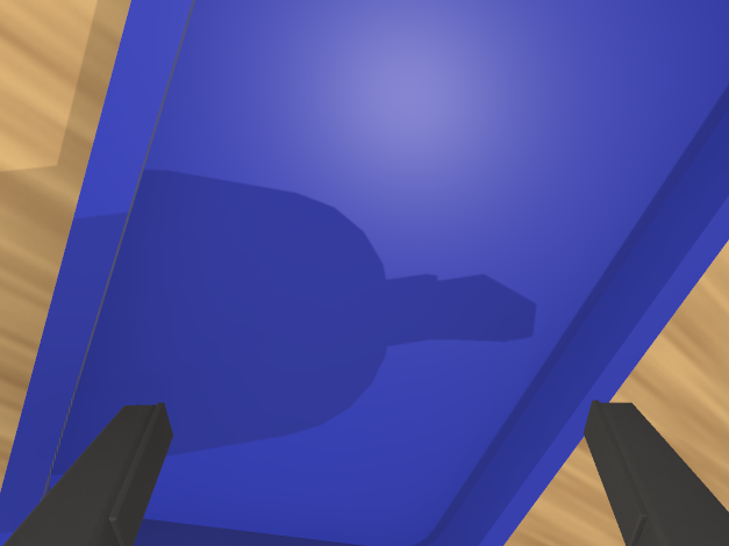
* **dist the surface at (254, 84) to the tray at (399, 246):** 4.2 centimeters
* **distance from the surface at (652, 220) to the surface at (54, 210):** 12.0 centimeters
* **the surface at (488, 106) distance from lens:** 10.9 centimeters
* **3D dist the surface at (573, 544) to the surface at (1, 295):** 17.3 centimeters
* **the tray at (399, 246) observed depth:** 12.0 centimeters
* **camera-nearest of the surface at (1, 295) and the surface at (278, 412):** The surface at (1, 295)
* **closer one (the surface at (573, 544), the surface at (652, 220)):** The surface at (652, 220)
